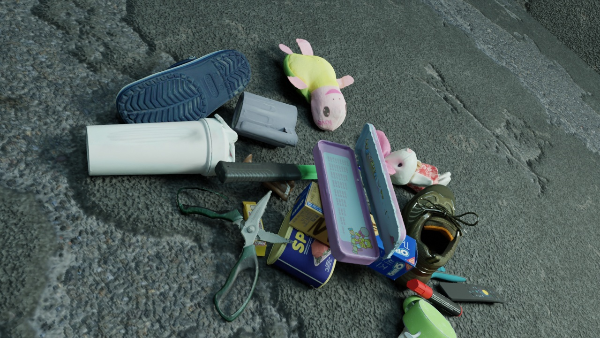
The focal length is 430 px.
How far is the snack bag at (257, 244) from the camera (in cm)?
69.6
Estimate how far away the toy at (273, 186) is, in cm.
75.7
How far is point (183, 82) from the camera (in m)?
0.712
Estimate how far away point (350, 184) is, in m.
0.594
